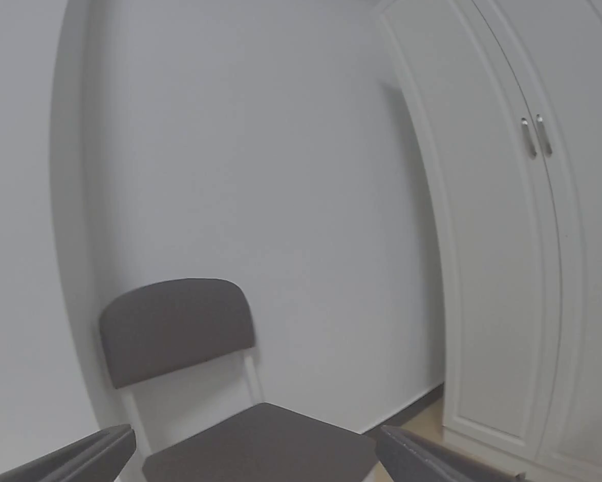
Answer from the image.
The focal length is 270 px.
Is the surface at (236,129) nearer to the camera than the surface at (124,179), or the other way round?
surface at (124,179)
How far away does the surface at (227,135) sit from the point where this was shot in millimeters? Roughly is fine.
789
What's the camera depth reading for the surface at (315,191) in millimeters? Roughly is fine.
925
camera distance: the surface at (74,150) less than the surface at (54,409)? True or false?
False
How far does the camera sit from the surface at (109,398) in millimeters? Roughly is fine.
380
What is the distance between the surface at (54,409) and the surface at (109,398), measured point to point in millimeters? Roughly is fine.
149
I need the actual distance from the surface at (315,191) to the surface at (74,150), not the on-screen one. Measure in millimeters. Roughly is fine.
716
